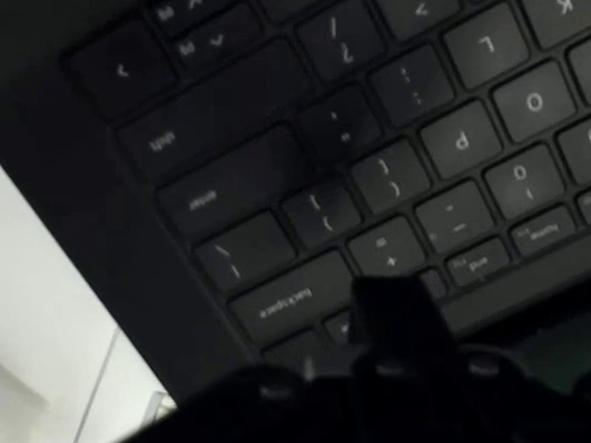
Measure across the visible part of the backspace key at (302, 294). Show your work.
Real size ≈ 3.1 cm
Edge pixels: (242, 325), (348, 271)
Apparent size = √((348 − 242)² + (325 − 271)²) = 119 px
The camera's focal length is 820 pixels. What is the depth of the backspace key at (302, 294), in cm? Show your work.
Depth = focal length × real size ÷ apparent size = 820 × 3.1 ÷ 119 = 21.4 cm
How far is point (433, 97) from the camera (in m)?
0.189
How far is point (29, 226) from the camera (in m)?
0.203
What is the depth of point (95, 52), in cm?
18.2
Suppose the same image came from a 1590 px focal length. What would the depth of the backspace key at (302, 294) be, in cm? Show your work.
Depth = focal length × real size ÷ apparent size = 1590 × 3.1 ÷ 119 = 41.4 cm
